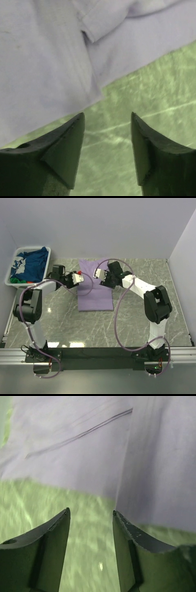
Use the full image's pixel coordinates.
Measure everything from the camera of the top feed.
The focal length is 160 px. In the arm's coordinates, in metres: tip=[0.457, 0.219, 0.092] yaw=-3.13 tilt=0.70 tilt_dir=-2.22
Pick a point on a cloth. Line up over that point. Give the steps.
Cloth: at (32, 61)
Spot straight below the gripper: (82, 93)
Offset right in the image ~ -0.054 m
Offset up in the image ~ 0.047 m
Image right, in the arm's axes = (cos(yaw), sin(yaw)) = (cos(-3.13), sin(-3.13)) = (-1.000, -0.012)
Image up, in the arm's axes = (-sin(yaw), cos(yaw)) = (0.012, -1.000)
Move = offset right * image right + offset up * image up = -0.054 * (-1.000, -0.012) + 0.047 * (0.012, -1.000) = (0.055, -0.046) m
New position = tip + move = (0.457, 0.219) + (0.055, -0.046) = (0.512, 0.173) m
Length of the move = sqrt(0.055**2 + (-0.046)**2) = 0.072 m
Lined up to begin with (within 0.02 m)? 0.072 >= 0.02, so no
